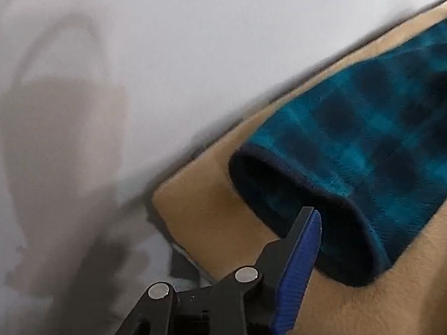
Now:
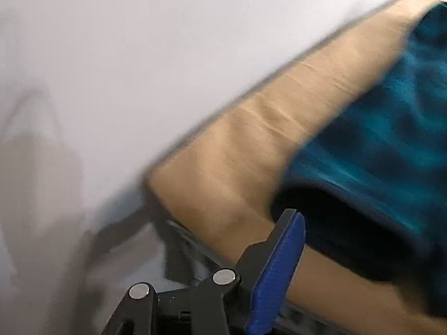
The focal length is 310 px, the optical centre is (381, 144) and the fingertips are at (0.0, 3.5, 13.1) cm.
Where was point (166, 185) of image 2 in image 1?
[169, 202]
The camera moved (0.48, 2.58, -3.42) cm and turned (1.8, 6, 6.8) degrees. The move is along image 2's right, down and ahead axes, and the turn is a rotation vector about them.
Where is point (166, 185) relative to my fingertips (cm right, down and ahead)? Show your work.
In image 1: (169, 202)
Lens distortion: too large to triangulate
Estimated depth ≈ 17.7 cm
Right of the camera ≈ -15.0 cm
Down from the camera ≈ 2.9 cm
From the fingertips = (right, down, depth) - fingertips = (-15.0, 2.9, 17.7) - (0.0, 3.5, 13.1) = (-15.0, -0.6, 4.6) cm
Is that point where the fingertips would close? no
